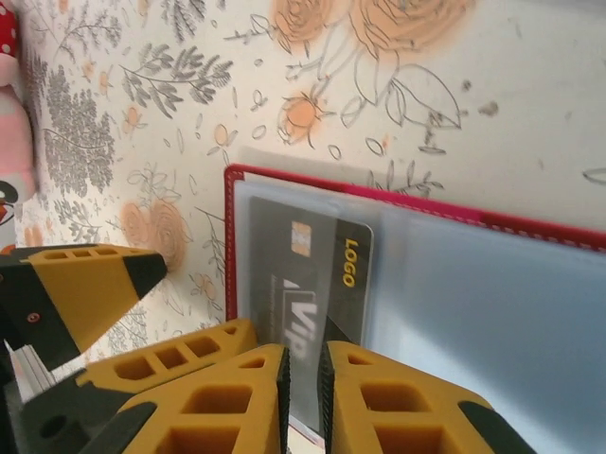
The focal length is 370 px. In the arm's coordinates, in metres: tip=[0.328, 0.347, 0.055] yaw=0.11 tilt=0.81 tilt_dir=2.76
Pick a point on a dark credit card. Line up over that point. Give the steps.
Dark credit card: at (312, 275)
Where the gripper would land: (375, 326)
Error right in the image ≈ -0.022 m
Error up in the image ≈ 0.014 m
Image right, in the arm's axes = (cos(yaw), sin(yaw)) = (cos(0.11), sin(0.11)) = (0.994, 0.110)
Image up, in the arm's axes = (-sin(yaw), cos(yaw)) = (-0.110, 0.994)
Move = error right × image right + error up × image up = -0.022 × (0.994, 0.110) + 0.014 × (-0.110, 0.994) = (-0.023, 0.011) m
Goal = tip + move = (0.328, 0.347) + (-0.023, 0.011) = (0.305, 0.358) m
Length of the move = √((-0.023)² + 0.011²) = 0.025 m
Lined up before the move (within 0.02 m)? 0.025 ≥ 0.02, so no
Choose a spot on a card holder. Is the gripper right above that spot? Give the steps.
Card holder: at (491, 285)
Where the gripper would land: (375, 326)
Error right in the image ≈ 0.032 m
Error up in the image ≈ 0.019 m
Image right, in the arm's axes = (cos(yaw), sin(yaw)) = (cos(0.11), sin(0.11)) = (0.994, 0.110)
Image up, in the arm's axes = (-sin(yaw), cos(yaw)) = (-0.110, 0.994)
Move = error right × image right + error up × image up = 0.032 × (0.994, 0.110) + 0.019 × (-0.110, 0.994) = (0.030, 0.022) m
Goal = tip + move = (0.328, 0.347) + (0.030, 0.022) = (0.358, 0.369) m
Length of the move = √(0.030² + 0.022²) = 0.037 m
Lined up (within 0.02 m)? 0.037 ≥ 0.02, so no
